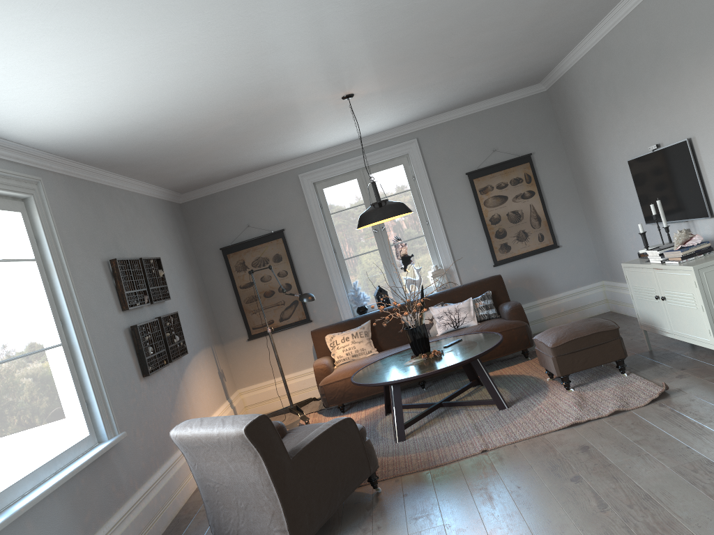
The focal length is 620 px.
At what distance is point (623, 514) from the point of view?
2756mm

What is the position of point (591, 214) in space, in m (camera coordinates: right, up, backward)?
(2.63, 0.54, -6.92)

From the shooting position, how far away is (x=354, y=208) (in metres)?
7.26

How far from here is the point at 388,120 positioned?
6548mm

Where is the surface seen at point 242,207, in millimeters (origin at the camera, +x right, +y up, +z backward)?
(-1337, 660, -7250)

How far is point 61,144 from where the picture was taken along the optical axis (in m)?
4.13

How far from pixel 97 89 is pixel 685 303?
3.95 m

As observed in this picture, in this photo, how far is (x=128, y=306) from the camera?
4823 mm

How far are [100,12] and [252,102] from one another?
193 centimetres

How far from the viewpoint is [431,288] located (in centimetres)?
725

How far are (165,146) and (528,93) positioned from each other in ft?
13.9

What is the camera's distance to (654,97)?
485cm

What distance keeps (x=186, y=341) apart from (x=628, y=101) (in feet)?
15.1

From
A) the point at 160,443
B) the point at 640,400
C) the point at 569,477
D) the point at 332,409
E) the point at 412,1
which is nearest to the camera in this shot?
the point at 569,477

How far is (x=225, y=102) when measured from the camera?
4.30 metres

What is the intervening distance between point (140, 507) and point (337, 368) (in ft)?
8.07

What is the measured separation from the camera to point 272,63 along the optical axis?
150 inches

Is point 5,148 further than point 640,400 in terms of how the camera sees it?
No

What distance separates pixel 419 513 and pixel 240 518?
3.31ft

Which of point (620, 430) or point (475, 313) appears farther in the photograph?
point (475, 313)

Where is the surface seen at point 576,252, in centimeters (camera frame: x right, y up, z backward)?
(254, 13, -716)

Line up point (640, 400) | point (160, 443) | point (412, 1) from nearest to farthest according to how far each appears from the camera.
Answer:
point (412, 1) → point (640, 400) → point (160, 443)

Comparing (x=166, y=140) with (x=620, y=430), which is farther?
(x=166, y=140)
